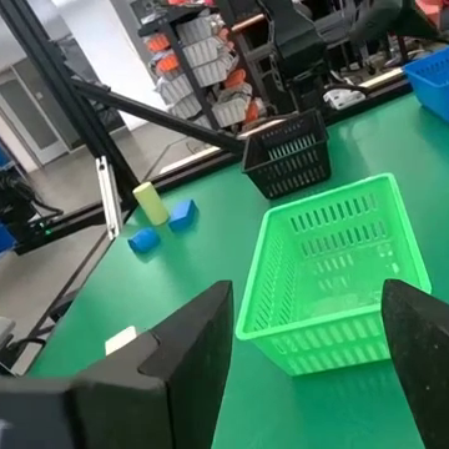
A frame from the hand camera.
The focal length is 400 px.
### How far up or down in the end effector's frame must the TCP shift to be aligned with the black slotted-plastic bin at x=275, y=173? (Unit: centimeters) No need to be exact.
5 down

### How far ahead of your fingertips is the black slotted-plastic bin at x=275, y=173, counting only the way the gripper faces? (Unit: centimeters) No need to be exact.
37

